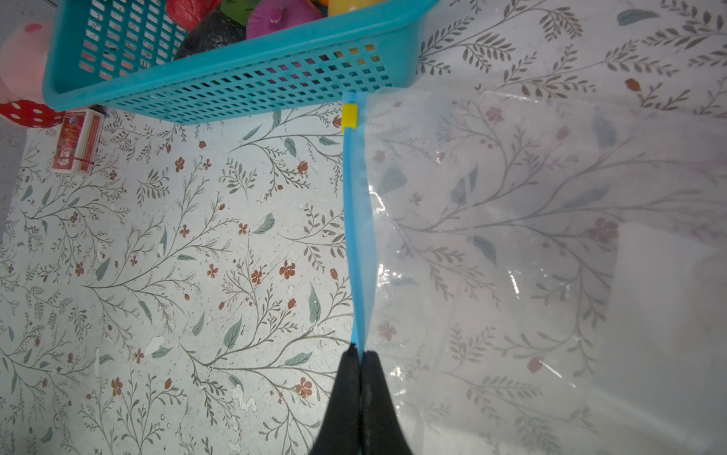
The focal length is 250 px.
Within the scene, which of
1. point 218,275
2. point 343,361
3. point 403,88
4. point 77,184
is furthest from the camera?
point 77,184

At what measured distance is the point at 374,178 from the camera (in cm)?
22.5

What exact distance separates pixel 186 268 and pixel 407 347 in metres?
0.248

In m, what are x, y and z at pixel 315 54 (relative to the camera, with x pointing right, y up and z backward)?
(-0.030, 0.103, -0.167)

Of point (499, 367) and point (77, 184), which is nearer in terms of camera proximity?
point (499, 367)

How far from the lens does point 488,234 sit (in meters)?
0.191

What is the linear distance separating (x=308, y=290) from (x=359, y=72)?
0.575ft

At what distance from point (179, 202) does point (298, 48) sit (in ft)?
0.797

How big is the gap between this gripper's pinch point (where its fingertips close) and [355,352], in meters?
0.009

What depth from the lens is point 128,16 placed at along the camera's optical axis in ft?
0.903

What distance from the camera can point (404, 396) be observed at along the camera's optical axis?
0.193 m

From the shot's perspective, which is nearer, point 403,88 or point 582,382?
point 582,382

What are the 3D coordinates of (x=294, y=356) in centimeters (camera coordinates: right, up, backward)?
(-6.0, -11.3, -22.6)

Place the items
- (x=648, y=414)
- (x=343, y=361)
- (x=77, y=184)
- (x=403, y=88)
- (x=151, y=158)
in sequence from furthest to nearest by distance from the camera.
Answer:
(x=77, y=184)
(x=151, y=158)
(x=403, y=88)
(x=648, y=414)
(x=343, y=361)

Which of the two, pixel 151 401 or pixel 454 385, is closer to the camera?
pixel 454 385

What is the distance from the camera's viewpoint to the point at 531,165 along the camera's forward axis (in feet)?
0.616

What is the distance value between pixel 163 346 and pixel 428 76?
0.374 m

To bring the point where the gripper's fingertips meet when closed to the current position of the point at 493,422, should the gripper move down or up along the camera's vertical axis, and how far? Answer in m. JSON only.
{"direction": "down", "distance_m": 0.079}

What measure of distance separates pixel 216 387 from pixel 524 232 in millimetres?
304

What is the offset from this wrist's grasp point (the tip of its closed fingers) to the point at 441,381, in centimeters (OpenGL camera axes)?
(6.0, -6.0, -9.3)

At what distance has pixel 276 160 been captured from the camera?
26.3 centimetres

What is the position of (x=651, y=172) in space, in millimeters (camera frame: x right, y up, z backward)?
(189, 30, -165)

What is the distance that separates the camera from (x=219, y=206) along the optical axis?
0.279 metres

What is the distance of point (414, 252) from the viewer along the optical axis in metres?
0.206

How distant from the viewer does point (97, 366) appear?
0.306 meters

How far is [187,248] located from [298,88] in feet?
0.682

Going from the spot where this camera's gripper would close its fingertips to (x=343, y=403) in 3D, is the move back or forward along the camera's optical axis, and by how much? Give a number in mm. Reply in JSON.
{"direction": "back", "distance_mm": 26}
